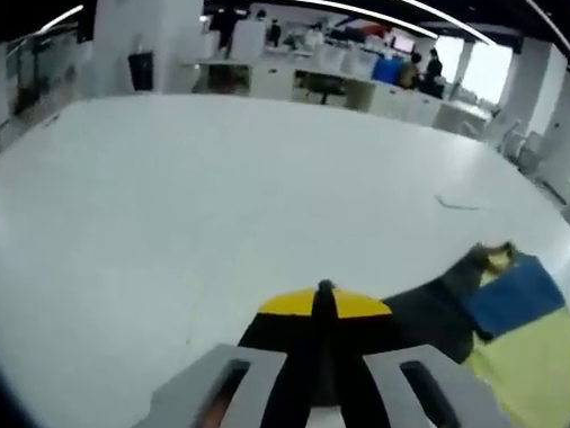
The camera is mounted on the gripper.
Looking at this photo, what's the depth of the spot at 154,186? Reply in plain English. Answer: The distance from the camera to the spot at 154,186 is 404 millimetres.
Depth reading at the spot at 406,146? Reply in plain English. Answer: From the lens, the spot at 406,146 is about 674 millimetres away.
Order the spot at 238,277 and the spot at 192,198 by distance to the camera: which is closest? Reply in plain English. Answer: The nearer to the camera, of the spot at 238,277 and the spot at 192,198, is the spot at 238,277.
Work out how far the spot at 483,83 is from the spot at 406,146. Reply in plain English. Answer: distance from the spot at 483,83 to the spot at 406,146 is roughly 6855 millimetres
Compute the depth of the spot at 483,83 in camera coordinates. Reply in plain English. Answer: Measured from the camera, the spot at 483,83 is 4082 millimetres away.
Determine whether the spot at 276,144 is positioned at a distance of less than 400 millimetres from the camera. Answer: no
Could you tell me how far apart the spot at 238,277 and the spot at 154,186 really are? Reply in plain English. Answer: The 3D distance between the spot at 238,277 and the spot at 154,186 comes to 254 millimetres.
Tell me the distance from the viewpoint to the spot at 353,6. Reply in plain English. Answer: The camera is separated from the spot at 353,6 by 4935 millimetres.
